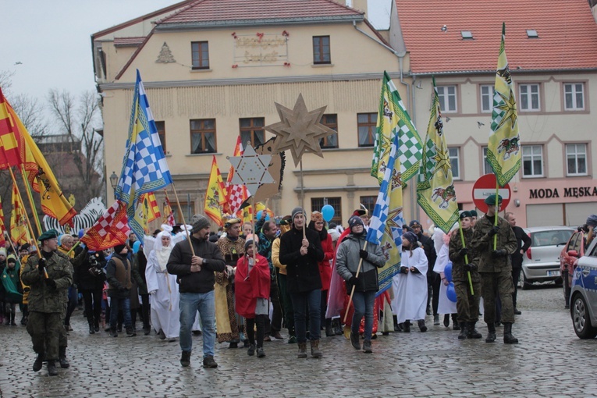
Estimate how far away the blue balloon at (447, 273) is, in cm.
1650.0
